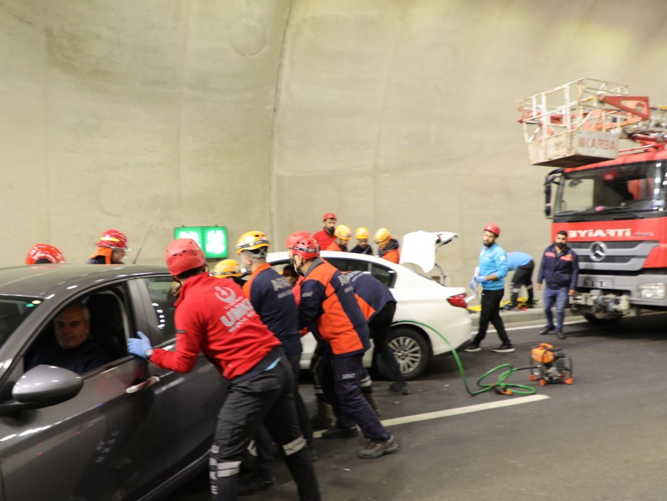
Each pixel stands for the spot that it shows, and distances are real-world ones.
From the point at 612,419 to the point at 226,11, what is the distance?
9.12 metres

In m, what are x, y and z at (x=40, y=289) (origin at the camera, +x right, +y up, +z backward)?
(-1.53, -0.20, -3.17)

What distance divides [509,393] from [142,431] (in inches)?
182

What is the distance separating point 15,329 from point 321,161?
1057cm

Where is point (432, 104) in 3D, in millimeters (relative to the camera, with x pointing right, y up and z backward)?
(2250, 3313, -14277)

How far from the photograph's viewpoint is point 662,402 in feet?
20.7

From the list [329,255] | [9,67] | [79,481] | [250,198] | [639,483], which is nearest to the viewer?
[79,481]

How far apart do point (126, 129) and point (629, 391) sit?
8.70m

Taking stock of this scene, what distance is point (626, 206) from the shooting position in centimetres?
983

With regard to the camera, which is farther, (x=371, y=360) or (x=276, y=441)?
(x=371, y=360)

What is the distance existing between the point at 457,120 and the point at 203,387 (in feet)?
40.0

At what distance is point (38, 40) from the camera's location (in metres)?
9.73

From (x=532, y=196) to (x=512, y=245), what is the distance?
54.9 inches

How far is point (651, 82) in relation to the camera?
18.2m

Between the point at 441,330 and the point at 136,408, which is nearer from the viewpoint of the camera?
the point at 136,408

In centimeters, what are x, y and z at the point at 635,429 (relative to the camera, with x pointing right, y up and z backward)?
(264, -156, -552)

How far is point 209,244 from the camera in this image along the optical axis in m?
11.7

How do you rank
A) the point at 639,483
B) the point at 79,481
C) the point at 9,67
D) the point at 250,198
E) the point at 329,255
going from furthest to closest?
the point at 250,198 > the point at 9,67 > the point at 329,255 > the point at 639,483 > the point at 79,481

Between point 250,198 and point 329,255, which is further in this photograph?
point 250,198

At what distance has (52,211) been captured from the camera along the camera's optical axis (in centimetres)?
1007

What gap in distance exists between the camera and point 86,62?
10.3m

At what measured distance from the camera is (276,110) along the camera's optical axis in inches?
488

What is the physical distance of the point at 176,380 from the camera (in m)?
3.64
